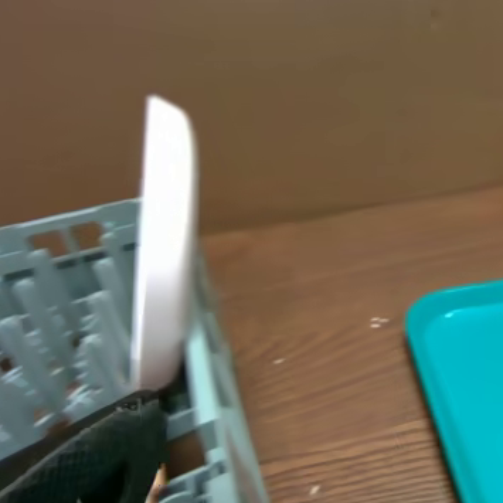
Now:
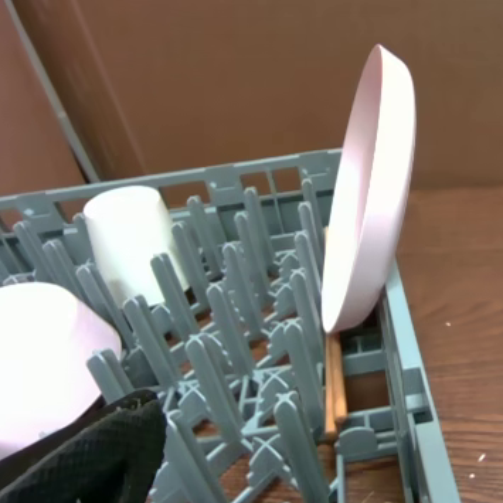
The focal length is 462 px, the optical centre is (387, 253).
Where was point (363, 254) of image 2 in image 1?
[150, 312]
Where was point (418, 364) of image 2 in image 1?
[213, 417]
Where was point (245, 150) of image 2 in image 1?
[39, 207]
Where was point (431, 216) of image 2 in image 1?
[259, 253]
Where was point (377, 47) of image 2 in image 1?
[149, 97]
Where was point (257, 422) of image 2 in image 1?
out of view
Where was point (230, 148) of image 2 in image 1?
[18, 205]
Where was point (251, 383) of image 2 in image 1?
hidden
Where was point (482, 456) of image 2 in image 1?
[315, 489]
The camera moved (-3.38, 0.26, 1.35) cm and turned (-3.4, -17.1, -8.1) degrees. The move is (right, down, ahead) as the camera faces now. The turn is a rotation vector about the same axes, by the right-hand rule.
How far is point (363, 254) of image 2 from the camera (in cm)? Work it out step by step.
Same point in image 1: (150, 312)
Lens distortion: small
With the camera's turn undone = (150, 312) rotated by (3.4, 17.1, 8.1) degrees = (302, 258)
Disparity in x = 302 - 363 = -61 px
Pixels from centre = 302 - 387 = -85 px
Depth = (focal length * move right - pixels from centre * move ahead) / disparity = (462 * (-3.38) - (-85) * 1.35) / (-61) = (-1561.56 - (-114.75)) / (-61) = -1446.81 / (-61) = 23.7 cm
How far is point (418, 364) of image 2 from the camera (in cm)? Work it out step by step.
Same point in image 1: (213, 417)
Lens distortion: small
With the camera's turn undone = (213, 417) rotated by (3.4, 17.1, 8.1) degrees = (342, 362)
Disparity in x = 342 - 418 = -76 px
Pixels from centre = 342 - 387 = -45 px
Depth = (focal length * move right - pixels from centre * move ahead) / disparity = (462 * (-3.38) - (-45) * 1.35) / (-76) = (-1561.56 - (-60.75)) / (-76) = -1500.81 / (-76) = 19.7 cm
